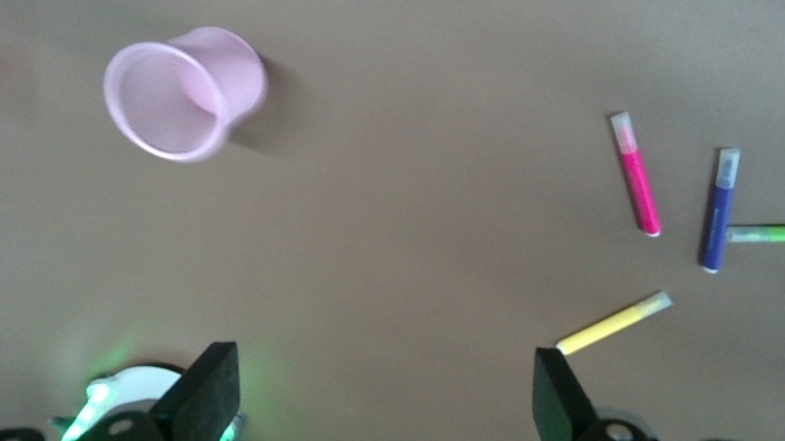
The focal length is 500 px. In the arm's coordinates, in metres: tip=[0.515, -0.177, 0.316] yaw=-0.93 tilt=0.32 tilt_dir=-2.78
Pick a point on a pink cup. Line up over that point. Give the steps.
Pink cup: pixel (181, 95)
Going straight down, the gripper lands at: (436, 122)
Error right in the picture ≈ -0.232 m
Error up in the picture ≈ 0.028 m
Picture right, in the arm's axes = (cos(yaw), sin(yaw)) = (cos(-0.93), sin(-0.93)) = (0.598, -0.802)
Picture up, in the arm's axes = (-sin(yaw), cos(yaw)) = (0.802, 0.598)
Move = error right * picture right + error up * picture up = -0.232 * (0.598, -0.802) + 0.028 * (0.802, 0.598) = (-0.116, 0.203) m
Target = tip + move = (0.515, -0.177) + (-0.116, 0.203) = (0.399, 0.026) m
Length of the move = sqrt((-0.116)^2 + 0.203^2) = 0.234 m
Lined up to begin with (within 0.02 m)? 0.234 >= 0.02, so no
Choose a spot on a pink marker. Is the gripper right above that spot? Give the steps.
Pink marker: pixel (635, 172)
Going straight down, the gripper lands at: (436, 122)
Error right in the picture ≈ 0.183 m
Error up in the picture ≈ -0.046 m
Picture right, in the arm's axes = (cos(yaw), sin(yaw)) = (cos(-0.93), sin(-0.93)) = (0.598, -0.802)
Picture up, in the arm's axes = (-sin(yaw), cos(yaw)) = (0.802, 0.598)
Move = error right * picture right + error up * picture up = 0.183 * (0.598, -0.802) + (-0.046) * (0.802, 0.598) = (0.073, -0.174) m
Target = tip + move = (0.515, -0.177) + (0.073, -0.174) = (0.588, -0.351) m
Length of the move = sqrt(0.073^2 + (-0.174)^2) = 0.189 m
Lined up (within 0.02 m)? 0.189 >= 0.02, so no
